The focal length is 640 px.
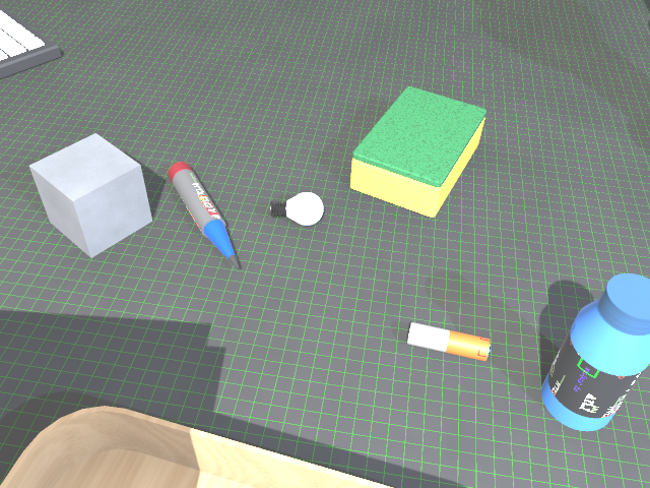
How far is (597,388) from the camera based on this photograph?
13.47 inches

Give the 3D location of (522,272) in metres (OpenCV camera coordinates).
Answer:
(0.142, 0.021, 0.459)

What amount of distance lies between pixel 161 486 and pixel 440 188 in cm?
27.8

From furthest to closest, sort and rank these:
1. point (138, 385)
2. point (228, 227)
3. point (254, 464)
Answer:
point (228, 227)
point (138, 385)
point (254, 464)

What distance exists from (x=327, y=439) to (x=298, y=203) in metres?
0.178

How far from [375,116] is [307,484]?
0.367 m

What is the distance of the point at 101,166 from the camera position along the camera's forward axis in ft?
1.453

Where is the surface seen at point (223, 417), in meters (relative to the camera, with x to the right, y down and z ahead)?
(-0.059, 0.100, 0.370)

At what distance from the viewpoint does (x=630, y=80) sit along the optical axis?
653 millimetres

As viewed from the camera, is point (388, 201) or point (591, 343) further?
point (388, 201)

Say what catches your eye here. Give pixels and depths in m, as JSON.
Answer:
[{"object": "cube", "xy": [92, 193], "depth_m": 0.426}, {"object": "sponge", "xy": [417, 150], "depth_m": 0.496}, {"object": "bulb", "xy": [300, 208], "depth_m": 0.468}, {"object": "marker", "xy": [201, 208], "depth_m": 0.468}]

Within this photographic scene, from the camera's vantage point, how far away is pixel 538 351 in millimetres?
411

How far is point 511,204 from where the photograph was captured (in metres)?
0.511

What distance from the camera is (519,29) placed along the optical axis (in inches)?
28.50

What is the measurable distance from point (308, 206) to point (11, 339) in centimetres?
21.5

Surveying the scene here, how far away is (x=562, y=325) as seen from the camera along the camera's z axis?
0.426m

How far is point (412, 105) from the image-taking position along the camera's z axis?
1.773 feet

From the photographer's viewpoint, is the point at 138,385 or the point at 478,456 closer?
the point at 478,456
